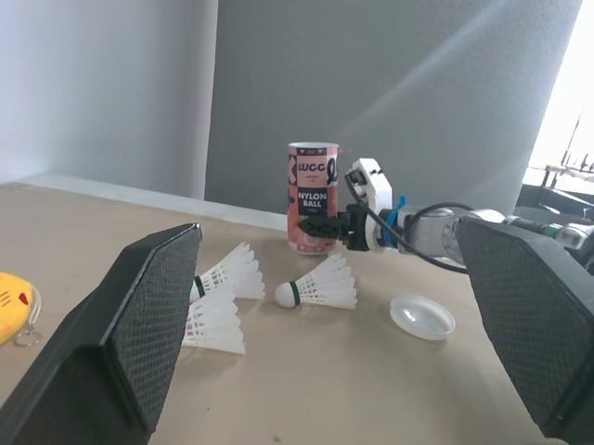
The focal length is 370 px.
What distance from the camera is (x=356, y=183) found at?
0.474m

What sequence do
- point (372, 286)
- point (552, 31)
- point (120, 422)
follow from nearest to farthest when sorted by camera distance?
point (120, 422)
point (372, 286)
point (552, 31)

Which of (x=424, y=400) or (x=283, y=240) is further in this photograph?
(x=283, y=240)

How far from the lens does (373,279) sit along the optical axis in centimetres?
46.1

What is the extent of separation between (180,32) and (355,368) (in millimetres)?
941

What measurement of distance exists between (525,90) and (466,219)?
2.981ft

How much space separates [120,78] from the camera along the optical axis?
82.4 cm

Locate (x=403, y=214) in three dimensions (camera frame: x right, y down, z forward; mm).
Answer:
(121, -9, 420)

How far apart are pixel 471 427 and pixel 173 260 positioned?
0.879 ft

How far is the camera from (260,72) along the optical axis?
0.893 meters

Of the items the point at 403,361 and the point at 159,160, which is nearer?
the point at 403,361

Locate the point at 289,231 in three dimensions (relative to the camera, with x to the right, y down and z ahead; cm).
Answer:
(-1.3, 1.2, 51.3)

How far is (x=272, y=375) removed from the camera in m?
0.275

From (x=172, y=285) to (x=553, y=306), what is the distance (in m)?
0.075

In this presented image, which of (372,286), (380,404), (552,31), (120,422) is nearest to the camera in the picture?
(120,422)

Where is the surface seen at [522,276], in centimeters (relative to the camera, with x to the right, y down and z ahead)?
(4.5, 1.1, 7.2)

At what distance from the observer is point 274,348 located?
0.305 m

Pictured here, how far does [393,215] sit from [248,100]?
0.620m

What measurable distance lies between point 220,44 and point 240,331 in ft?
2.642

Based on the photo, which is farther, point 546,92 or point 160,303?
point 546,92

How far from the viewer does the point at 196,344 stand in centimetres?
28.7

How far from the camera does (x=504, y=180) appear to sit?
0.871 m

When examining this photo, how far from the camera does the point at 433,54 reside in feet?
2.714
